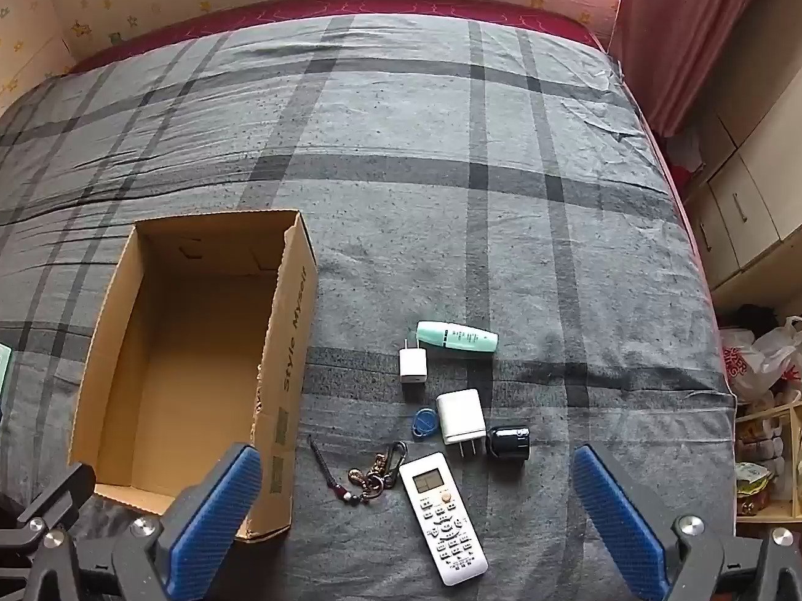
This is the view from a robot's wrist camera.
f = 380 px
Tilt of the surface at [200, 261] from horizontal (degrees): 81°
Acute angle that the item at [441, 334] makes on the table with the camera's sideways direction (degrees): 11°
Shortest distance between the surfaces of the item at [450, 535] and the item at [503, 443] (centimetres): 4.3cm
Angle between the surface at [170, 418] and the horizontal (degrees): 1°
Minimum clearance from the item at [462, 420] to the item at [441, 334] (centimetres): 4.7cm
